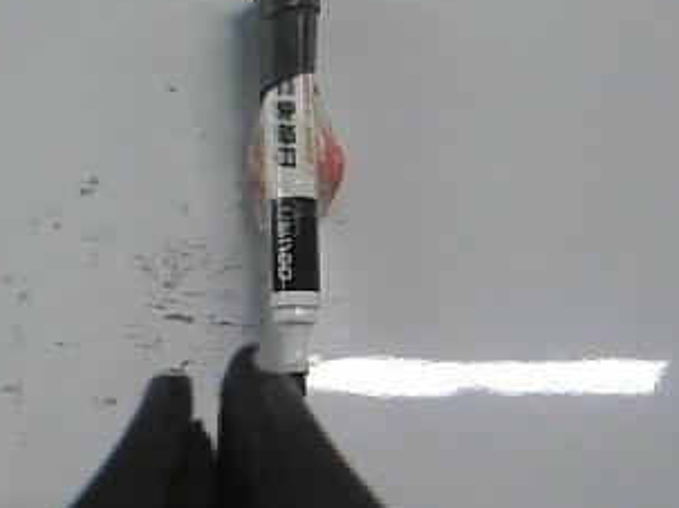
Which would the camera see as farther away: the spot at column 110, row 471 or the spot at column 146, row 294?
The spot at column 146, row 294
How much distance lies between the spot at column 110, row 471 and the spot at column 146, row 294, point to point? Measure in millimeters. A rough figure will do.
Around 241 mm
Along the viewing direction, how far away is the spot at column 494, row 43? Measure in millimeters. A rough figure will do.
Around 362 mm
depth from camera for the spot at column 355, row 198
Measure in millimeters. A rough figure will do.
Around 350 mm
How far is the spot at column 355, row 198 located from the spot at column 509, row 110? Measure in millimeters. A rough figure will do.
Around 58 mm
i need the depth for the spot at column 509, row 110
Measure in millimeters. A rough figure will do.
Around 359 mm
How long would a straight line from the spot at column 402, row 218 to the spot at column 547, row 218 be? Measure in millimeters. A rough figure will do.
Around 46 mm
